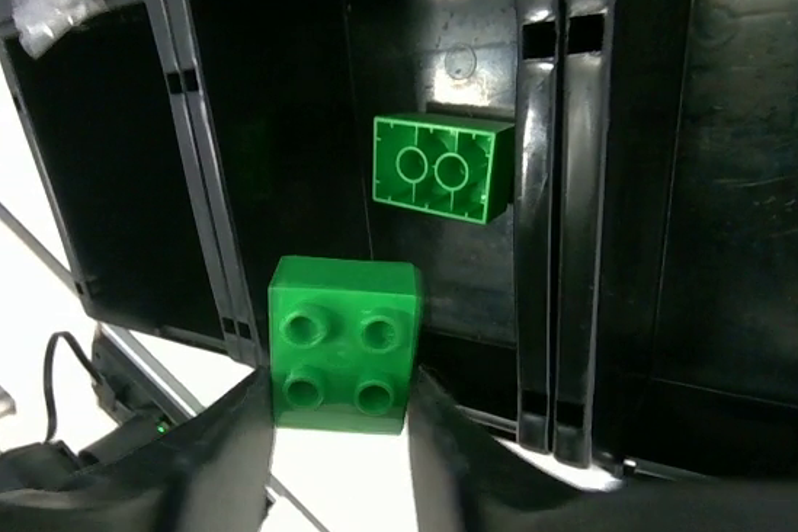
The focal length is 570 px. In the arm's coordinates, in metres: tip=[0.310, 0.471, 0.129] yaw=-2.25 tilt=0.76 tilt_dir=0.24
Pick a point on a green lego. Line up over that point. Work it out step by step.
Green lego: at (342, 345)
Spot straight below the gripper: (339, 380)
Gap right in the image ≈ 0.010 m
Gap up in the image ≈ 0.018 m
Image right, in the arm's axes = (cos(yaw), sin(yaw)) = (cos(-2.25), sin(-2.25)) = (-0.628, -0.778)
Image up, in the arm's axes = (-sin(yaw), cos(yaw)) = (0.778, -0.628)
Move = gap right × image right + gap up × image up = 0.010 × (-0.628, -0.778) + 0.018 × (0.778, -0.628) = (0.008, -0.019) m
Target = tip + move = (0.310, 0.471) + (0.008, -0.019) = (0.318, 0.452) m
Length of the move = √(0.008² + (-0.019)²) = 0.021 m
Lined up before the move (within 0.02 m)? 0.021 ≥ 0.02, so no
